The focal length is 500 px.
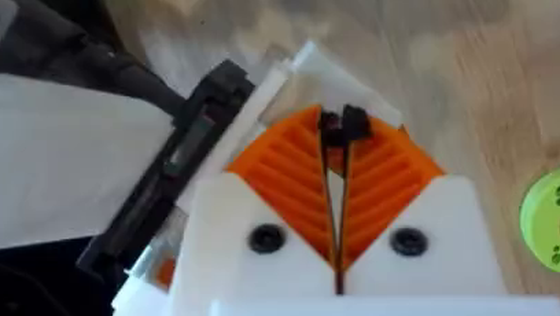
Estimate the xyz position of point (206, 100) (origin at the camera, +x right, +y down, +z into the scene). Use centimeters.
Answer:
(-3.0, -2.4, 21.1)

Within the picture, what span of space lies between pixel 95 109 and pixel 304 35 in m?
0.237

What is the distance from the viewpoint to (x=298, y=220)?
14.5 cm

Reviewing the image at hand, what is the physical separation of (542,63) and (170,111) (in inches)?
11.79

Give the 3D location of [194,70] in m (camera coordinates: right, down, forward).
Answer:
(-0.068, -0.070, 0.406)

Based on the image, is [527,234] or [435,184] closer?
[435,184]

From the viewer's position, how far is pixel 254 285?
119 mm

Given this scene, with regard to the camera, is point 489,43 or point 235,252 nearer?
point 235,252

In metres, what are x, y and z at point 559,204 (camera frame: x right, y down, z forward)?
(0.222, 0.037, 0.386)

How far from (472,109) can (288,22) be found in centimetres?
16.2

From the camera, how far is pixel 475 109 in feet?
1.276

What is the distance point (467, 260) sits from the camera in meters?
0.123

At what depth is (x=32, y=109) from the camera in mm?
159

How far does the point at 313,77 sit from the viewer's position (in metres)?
0.212

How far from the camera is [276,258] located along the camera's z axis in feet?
0.413

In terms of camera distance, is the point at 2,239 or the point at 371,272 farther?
the point at 2,239

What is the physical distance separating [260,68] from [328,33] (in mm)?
61

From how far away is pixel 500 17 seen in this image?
1.203ft

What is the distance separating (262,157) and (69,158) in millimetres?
67

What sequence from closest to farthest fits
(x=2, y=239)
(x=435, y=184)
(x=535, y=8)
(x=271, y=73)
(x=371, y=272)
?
(x=371, y=272), (x=435, y=184), (x=2, y=239), (x=271, y=73), (x=535, y=8)

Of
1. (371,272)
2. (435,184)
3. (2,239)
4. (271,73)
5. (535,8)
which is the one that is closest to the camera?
(371,272)

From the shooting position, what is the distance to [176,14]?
1.296ft

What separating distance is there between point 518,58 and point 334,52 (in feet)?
0.474
